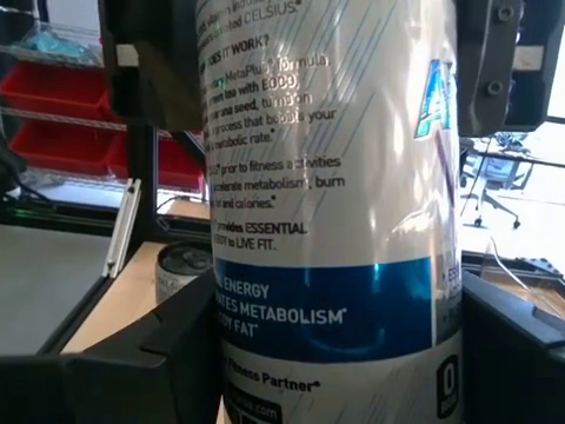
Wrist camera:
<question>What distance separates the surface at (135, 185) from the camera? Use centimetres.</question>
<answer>59.7</answer>
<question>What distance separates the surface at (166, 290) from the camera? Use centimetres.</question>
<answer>31.4</answer>
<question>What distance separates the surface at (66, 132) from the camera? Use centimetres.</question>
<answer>259.7</answer>
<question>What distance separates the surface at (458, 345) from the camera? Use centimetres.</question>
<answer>7.6</answer>
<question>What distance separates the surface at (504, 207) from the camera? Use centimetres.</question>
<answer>318.8</answer>
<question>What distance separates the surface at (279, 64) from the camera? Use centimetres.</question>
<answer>6.7</answer>
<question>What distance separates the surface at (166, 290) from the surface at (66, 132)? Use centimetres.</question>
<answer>271.7</answer>
